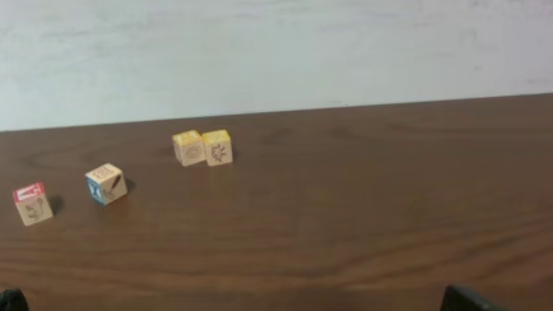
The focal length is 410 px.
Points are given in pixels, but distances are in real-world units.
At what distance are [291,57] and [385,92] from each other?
0.468ft

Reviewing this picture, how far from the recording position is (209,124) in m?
0.585

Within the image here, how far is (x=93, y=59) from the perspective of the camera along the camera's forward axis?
0.562 meters

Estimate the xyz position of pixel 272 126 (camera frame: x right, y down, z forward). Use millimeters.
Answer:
(-8, -39, 569)

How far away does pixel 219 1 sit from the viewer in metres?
0.537

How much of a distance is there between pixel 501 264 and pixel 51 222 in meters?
0.406

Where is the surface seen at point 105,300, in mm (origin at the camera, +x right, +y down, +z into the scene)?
(-135, 114, 307)

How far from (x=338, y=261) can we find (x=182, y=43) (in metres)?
0.369

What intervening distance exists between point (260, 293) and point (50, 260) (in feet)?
0.640

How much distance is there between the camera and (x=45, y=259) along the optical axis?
0.350 meters

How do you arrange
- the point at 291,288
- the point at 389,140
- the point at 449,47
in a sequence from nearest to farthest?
the point at 291,288
the point at 389,140
the point at 449,47

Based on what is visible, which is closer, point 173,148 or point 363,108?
point 173,148

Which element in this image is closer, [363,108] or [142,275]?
[142,275]

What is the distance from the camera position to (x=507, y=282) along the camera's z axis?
318 mm

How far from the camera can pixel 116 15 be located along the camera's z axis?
1.763 ft

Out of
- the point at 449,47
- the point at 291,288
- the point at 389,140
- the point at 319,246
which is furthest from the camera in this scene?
the point at 449,47

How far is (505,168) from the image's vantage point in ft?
1.483

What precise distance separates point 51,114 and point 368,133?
46.2 cm

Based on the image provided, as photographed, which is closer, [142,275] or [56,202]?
[142,275]

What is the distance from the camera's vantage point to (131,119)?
60.6 cm

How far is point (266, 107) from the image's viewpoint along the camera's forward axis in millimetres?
606

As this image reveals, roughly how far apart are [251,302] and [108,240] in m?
0.156

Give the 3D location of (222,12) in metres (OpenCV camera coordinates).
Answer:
(-0.072, -0.187, 0.543)
